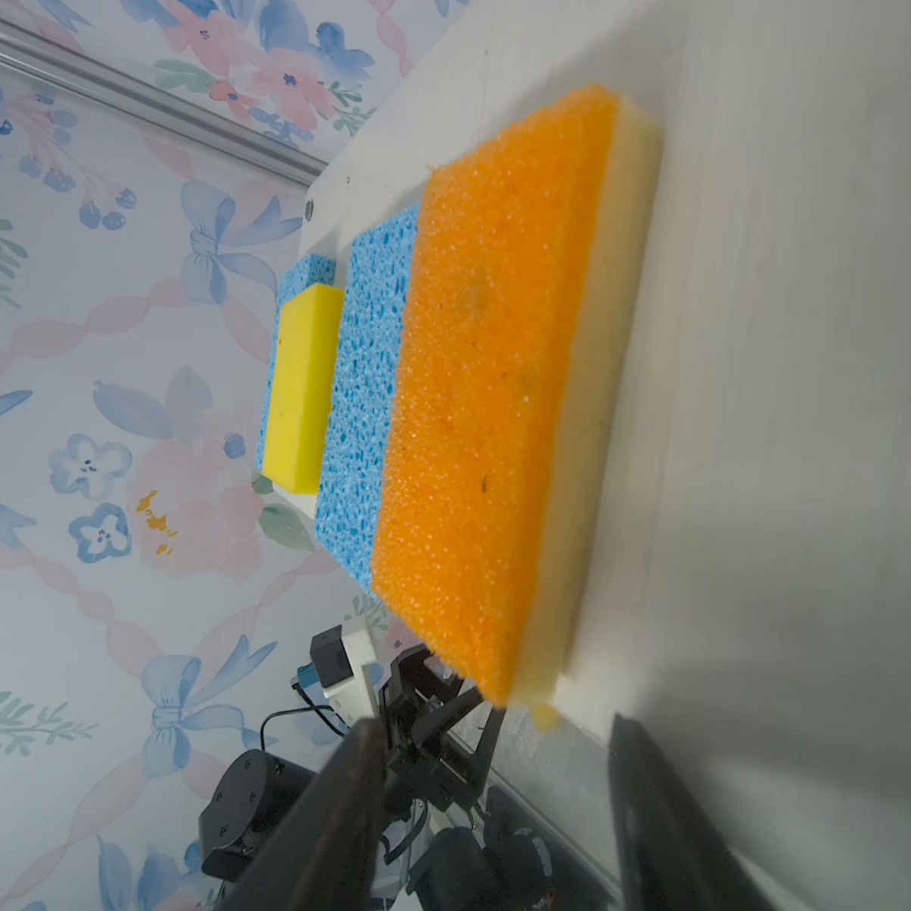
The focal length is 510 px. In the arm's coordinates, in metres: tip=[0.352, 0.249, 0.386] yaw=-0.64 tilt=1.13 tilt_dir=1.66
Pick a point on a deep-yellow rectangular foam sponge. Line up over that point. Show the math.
Deep-yellow rectangular foam sponge: pixel (298, 409)
Where the gripper would land: (580, 728)
Gap right in the image ≈ -0.137 m
Gap up in the image ≈ 0.101 m
Image right, in the arm's axes = (cos(yaw), sin(yaw)) = (cos(-0.64), sin(-0.64)) = (0.802, -0.597)
Image up, in the arm's axes = (-sin(yaw), cos(yaw)) = (0.597, 0.802)
Move = gap right × image right + gap up × image up = -0.137 × (0.802, -0.597) + 0.101 × (0.597, 0.802) = (-0.050, 0.163) m
Target = tip + move = (0.352, 0.249) + (-0.050, 0.163) = (0.302, 0.412) m
Length of the move = √((-0.050)² + 0.163²) = 0.170 m
Already lined up (within 0.02 m)? 0.170 ≥ 0.02, so no
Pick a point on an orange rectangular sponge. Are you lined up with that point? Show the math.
Orange rectangular sponge: pixel (536, 213)
Where the gripper would land: (580, 728)
Gap right in the image ≈ 0.020 m (measured parallel to the ground, though from here the point appears left of the landing spot)
Gap up in the image ≈ 0.094 m
Image right, in the arm's axes = (cos(yaw), sin(yaw)) = (cos(-0.64), sin(-0.64)) = (0.802, -0.597)
Image up, in the arm's axes = (-sin(yaw), cos(yaw)) = (0.597, 0.802)
Move = gap right × image right + gap up × image up = 0.020 × (0.802, -0.597) + 0.094 × (0.597, 0.802) = (0.072, 0.063) m
Target = tip + move = (0.352, 0.249) + (0.072, 0.063) = (0.424, 0.312) m
Length of the move = √(0.072² + 0.063²) = 0.096 m
Lined up (within 0.02 m)? 0.096 ≥ 0.02, so no
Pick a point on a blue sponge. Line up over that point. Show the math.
Blue sponge: pixel (369, 346)
Where the gripper would land: (580, 728)
Gap right in the image ≈ -0.080 m
Gap up in the image ≈ 0.110 m
Image right, in the arm's axes = (cos(yaw), sin(yaw)) = (cos(-0.64), sin(-0.64)) = (0.802, -0.597)
Image up, in the arm's axes = (-sin(yaw), cos(yaw)) = (0.597, 0.802)
Move = gap right × image right + gap up × image up = -0.080 × (0.802, -0.597) + 0.110 × (0.597, 0.802) = (0.002, 0.136) m
Target = tip + move = (0.352, 0.249) + (0.002, 0.136) = (0.354, 0.385) m
Length of the move = √(0.002² + 0.136²) = 0.136 m
Already lined up (within 0.02 m)? 0.136 ≥ 0.02, so no
